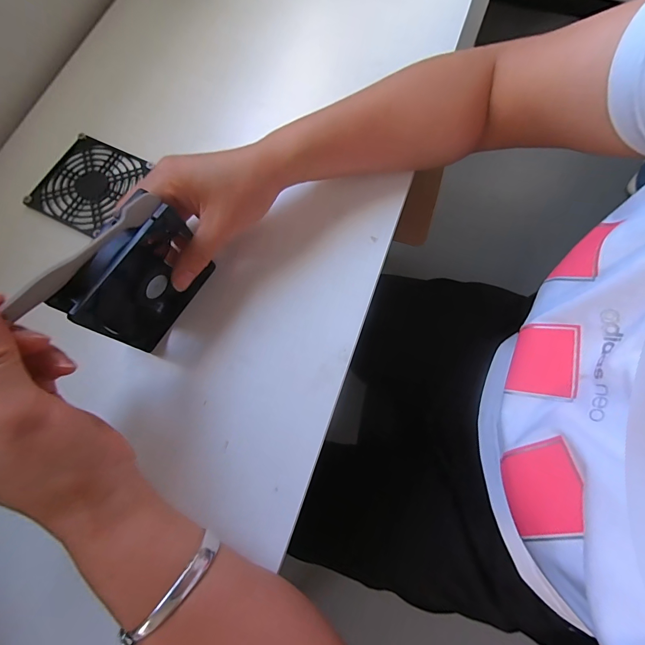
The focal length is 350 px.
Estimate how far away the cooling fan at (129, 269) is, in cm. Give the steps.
Opposite edges: (72, 322), (182, 219)
Real span ≈ 10.9 cm
Span in pixels = √((182 - 72)² + (322 - 219)²) = 151 px
Distance = focal length · real span / span in pixels = 350 · 10.9 / 151 = 25.3 cm
